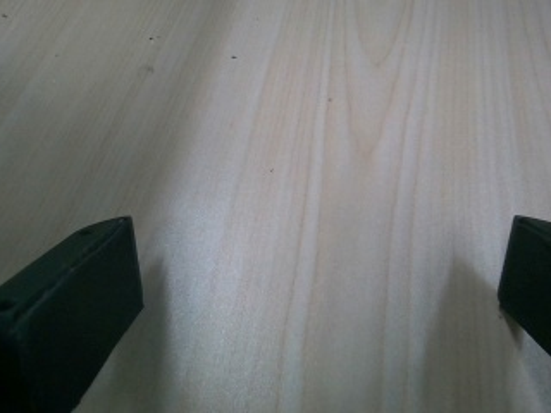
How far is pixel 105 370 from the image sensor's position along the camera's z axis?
0.09 meters

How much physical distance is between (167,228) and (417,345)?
7.4 centimetres

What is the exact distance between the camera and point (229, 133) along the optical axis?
122 mm

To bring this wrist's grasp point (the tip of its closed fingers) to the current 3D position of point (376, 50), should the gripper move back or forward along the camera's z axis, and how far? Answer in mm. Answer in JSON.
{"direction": "forward", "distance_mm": 26}

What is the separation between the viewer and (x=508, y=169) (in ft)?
0.38

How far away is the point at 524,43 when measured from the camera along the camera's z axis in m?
0.14

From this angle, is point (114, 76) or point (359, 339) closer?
point (359, 339)

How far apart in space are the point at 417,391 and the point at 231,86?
10.8 centimetres

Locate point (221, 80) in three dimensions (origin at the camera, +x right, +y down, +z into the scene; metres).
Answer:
(-0.019, -0.045, 0.132)

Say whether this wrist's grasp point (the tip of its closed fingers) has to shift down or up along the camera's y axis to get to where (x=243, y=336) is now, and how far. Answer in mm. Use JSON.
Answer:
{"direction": "down", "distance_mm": 25}

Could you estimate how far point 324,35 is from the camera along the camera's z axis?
14.3cm

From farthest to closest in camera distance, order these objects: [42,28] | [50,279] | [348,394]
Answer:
[42,28], [348,394], [50,279]

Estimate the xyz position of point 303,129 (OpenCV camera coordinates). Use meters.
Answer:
(0.009, -0.025, 0.122)

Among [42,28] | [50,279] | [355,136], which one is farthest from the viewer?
[42,28]

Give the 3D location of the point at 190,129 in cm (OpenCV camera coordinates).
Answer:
(-2.8, -2.5, 12.2)

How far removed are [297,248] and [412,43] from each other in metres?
0.09

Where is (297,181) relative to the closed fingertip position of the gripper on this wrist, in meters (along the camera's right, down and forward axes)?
(-0.005, -0.015, 0.000)

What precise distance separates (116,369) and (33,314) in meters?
0.04

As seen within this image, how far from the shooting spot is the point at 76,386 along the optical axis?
0.219 ft

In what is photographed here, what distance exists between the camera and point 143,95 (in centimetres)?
12.9

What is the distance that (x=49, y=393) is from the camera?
60 mm

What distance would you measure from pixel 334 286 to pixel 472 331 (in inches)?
1.44

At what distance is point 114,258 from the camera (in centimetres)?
7.6

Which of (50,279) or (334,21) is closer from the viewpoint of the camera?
(50,279)

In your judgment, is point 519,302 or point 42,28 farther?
point 42,28

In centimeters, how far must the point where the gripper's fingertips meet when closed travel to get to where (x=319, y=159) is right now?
2.3

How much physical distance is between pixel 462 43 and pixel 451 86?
24 mm
